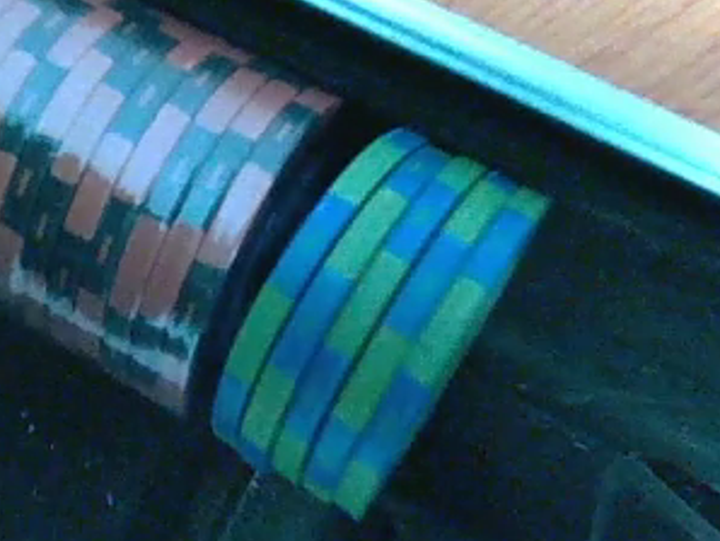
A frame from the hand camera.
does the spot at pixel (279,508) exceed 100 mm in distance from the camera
yes
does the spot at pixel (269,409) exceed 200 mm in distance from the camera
no
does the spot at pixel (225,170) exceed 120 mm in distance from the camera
no
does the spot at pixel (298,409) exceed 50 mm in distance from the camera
yes
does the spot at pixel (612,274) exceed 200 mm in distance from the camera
no
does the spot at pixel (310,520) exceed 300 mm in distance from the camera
no
